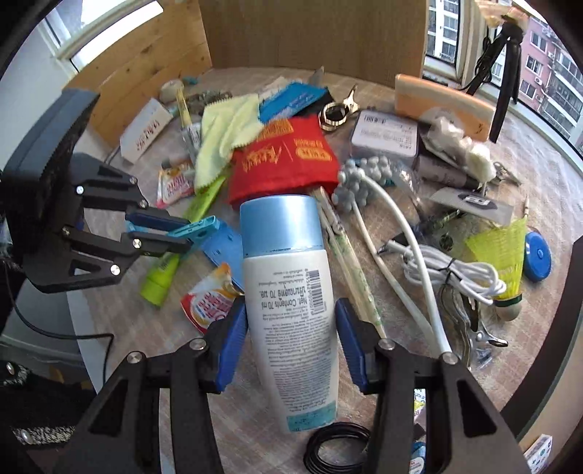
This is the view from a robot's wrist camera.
the point at (x=410, y=277) z distance from camera - 16.1 centimeters
pale blue cap in frame - yes
depth to the point at (x=228, y=242) - 21.3 centimeters
